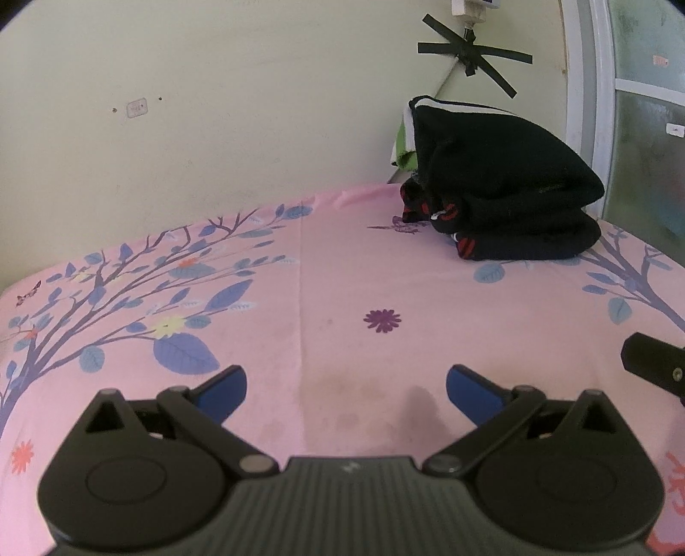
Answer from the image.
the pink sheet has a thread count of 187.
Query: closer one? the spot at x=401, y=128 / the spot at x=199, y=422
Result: the spot at x=199, y=422
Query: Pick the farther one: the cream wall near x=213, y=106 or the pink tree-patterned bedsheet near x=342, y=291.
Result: the cream wall
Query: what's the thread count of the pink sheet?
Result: the pink sheet has a thread count of 187.
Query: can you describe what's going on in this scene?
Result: a gripper is facing a surface covered in a pink sheet printed with branches, leaves and flowers. a folded stack of dark fabric sits toward the back right, near a pale wall with some tape on it. there's a frosted panel in a light frame on the far right.
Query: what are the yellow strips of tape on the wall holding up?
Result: the tape strips are black, not yellow
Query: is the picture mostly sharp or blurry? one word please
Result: sharp
